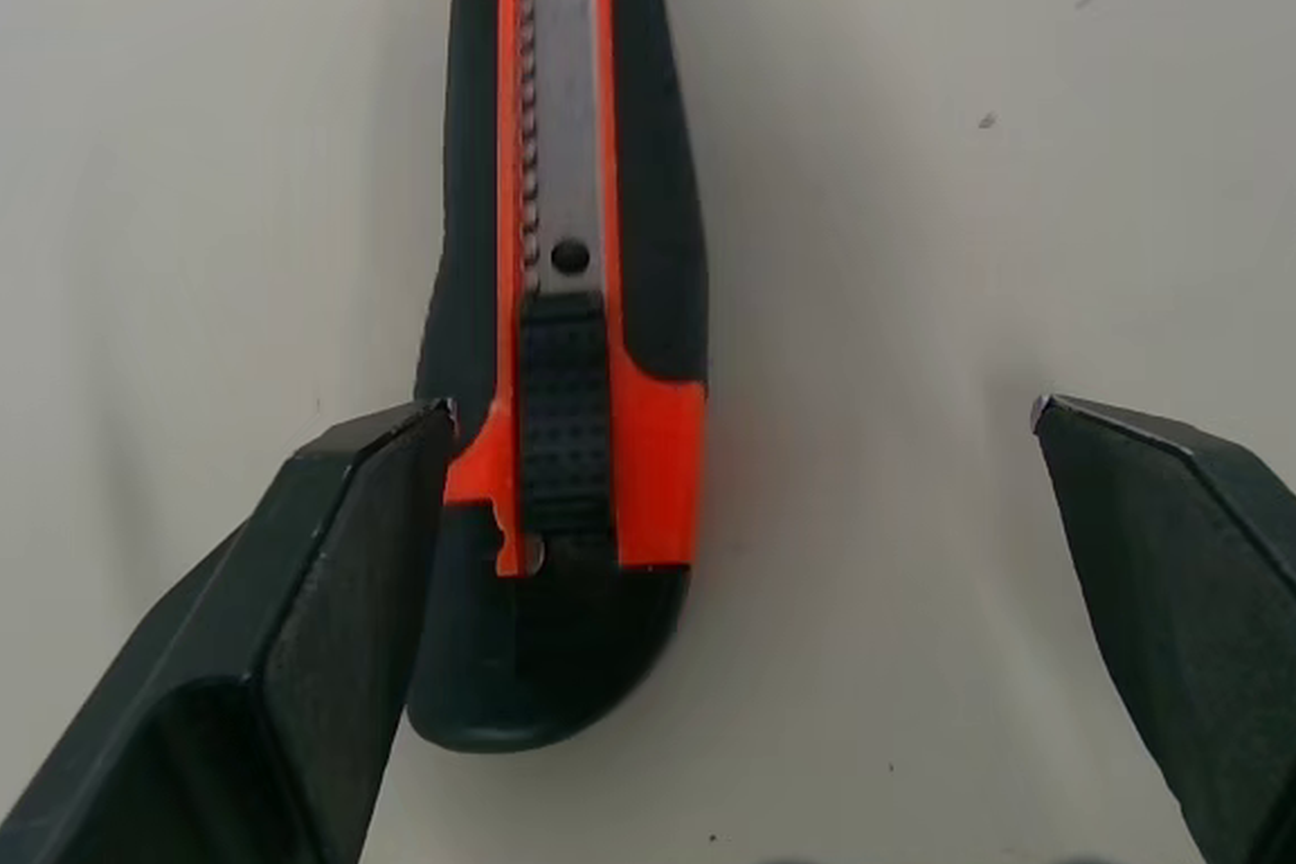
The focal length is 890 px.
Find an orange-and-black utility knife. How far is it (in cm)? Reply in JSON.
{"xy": [565, 340], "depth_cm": 11.0}
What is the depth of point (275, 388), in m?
0.129
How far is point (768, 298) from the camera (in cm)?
12.5
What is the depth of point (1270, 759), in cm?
6.4
